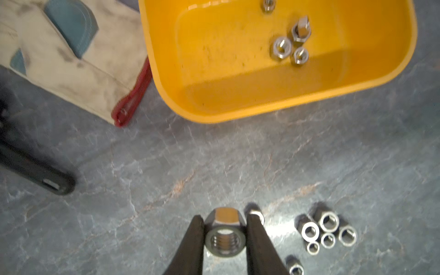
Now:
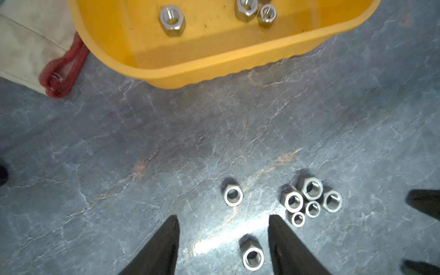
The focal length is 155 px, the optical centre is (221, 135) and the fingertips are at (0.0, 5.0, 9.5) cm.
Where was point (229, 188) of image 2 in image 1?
[252, 212]
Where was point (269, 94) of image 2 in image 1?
[293, 131]
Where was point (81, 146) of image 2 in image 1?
[133, 165]
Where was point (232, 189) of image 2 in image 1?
[255, 214]
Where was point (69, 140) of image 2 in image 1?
[125, 160]
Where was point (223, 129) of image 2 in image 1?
[250, 160]
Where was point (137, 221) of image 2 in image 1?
[173, 231]
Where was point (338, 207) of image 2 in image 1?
[353, 242]
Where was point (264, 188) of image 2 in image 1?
[283, 215]
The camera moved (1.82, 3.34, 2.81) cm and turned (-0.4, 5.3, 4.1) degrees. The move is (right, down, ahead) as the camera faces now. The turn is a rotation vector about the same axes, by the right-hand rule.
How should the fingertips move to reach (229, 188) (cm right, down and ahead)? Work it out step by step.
Same point in image 1: (252, 212)
Lens distortion: small, but non-square pixels can throw off triangulation
Depth ≈ 16.8 cm
Right of the camera ≈ 0.8 cm
Down from the camera ≈ 5.4 cm
From the fingertips = (right, down, depth) - fingertips = (0.8, 5.4, 16.8) - (0.0, 5.0, 9.5) = (0.8, 0.4, 7.3) cm
If I closed now, would that point be between the fingertips? no
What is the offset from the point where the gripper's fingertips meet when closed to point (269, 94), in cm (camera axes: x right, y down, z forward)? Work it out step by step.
Same point in image 1: (293, 131)
Lens distortion: small, but non-square pixels can throw off triangulation
Depth ≈ 18.5 cm
Right of the camera ≈ 5.6 cm
Down from the camera ≈ -4.5 cm
From the fingertips = (right, down, depth) - fingertips = (5.6, -4.5, 18.5) - (0.0, 5.0, 9.5) = (5.6, -9.5, 9.0) cm
If I closed now, would that point be between the fingertips? no
